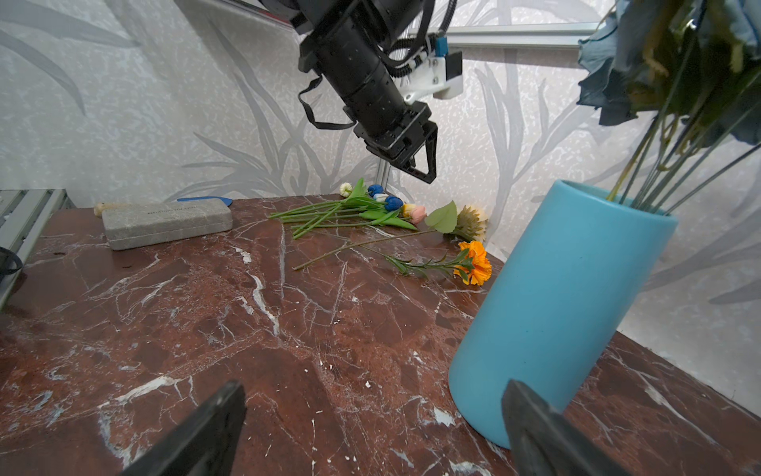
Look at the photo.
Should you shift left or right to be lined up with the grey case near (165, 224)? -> I'd say left.
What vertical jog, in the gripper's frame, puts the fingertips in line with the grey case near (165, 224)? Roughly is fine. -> Go 8 cm down.
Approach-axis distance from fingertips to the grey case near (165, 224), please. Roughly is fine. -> Close to 31 cm.
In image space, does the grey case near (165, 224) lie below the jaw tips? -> No.
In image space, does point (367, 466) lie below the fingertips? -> Yes.
